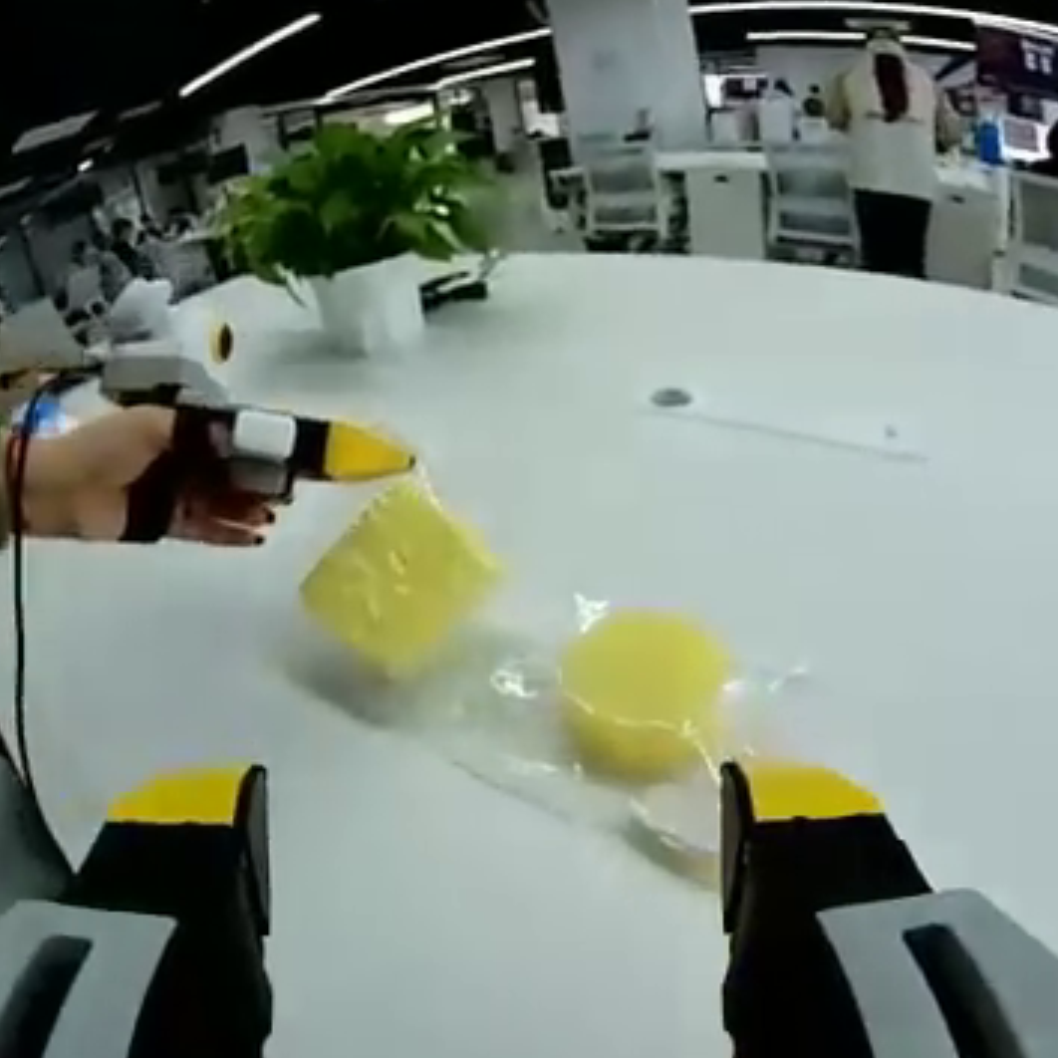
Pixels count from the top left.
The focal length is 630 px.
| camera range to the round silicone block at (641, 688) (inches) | 11 |
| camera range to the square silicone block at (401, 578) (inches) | 13 |
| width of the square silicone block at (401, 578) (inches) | 4 |
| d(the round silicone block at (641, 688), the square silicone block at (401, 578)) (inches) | 5 |
